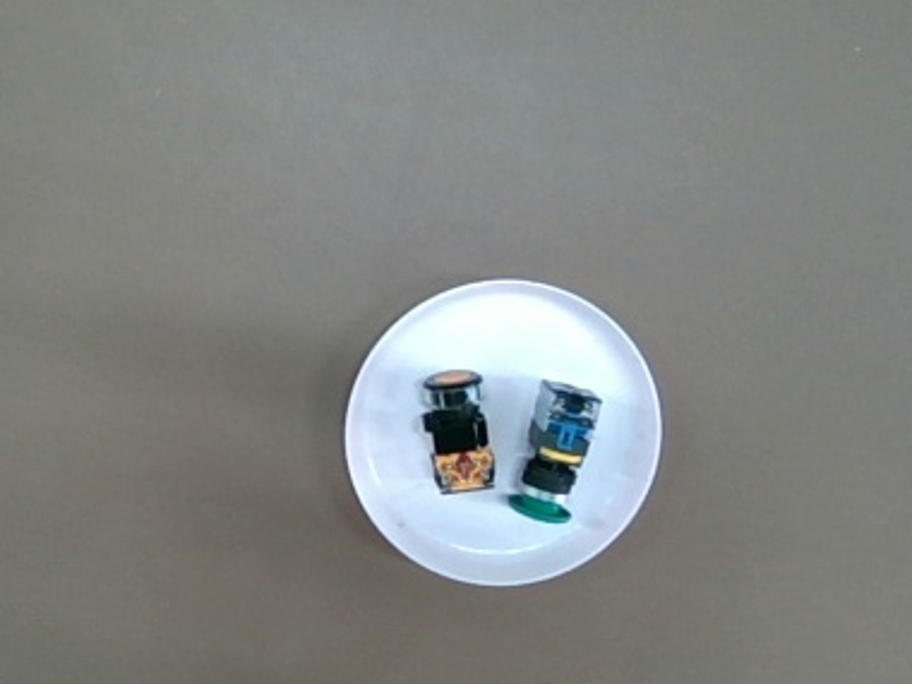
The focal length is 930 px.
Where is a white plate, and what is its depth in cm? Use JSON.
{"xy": [510, 332], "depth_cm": 55.3}
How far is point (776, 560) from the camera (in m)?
0.575
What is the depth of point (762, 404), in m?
0.559
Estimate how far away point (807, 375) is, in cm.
55.4
